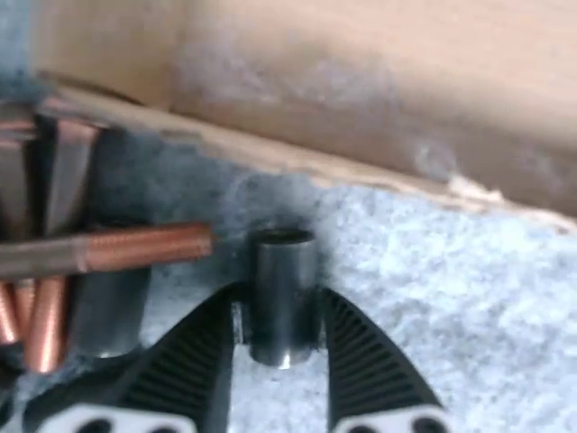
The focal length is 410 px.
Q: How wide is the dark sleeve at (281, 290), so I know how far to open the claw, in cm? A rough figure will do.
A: approx. 2 centimeters
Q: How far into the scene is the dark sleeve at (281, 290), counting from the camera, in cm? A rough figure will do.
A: approx. 11 centimeters
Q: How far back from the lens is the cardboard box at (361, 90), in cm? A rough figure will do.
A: approx. 11 centimeters
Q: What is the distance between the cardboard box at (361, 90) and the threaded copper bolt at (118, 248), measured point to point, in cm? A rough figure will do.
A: approx. 8 centimeters
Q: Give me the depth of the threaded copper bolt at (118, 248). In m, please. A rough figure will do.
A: approx. 0.10 meters
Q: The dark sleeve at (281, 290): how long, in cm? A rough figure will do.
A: approx. 4 centimeters
